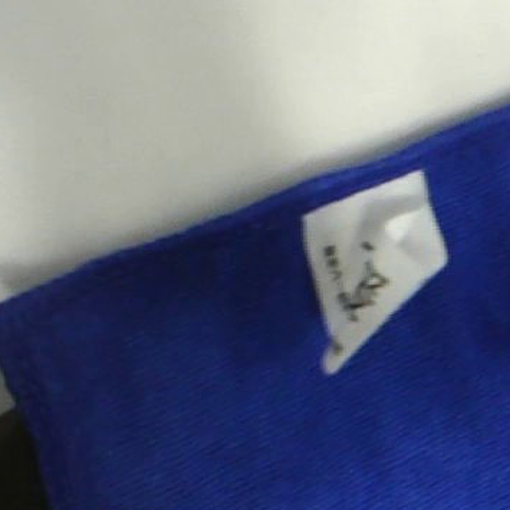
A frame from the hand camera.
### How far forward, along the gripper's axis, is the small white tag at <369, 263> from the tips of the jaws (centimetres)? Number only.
1.0

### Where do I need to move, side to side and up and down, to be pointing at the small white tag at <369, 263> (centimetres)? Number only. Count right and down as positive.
(0.8, -3.1)

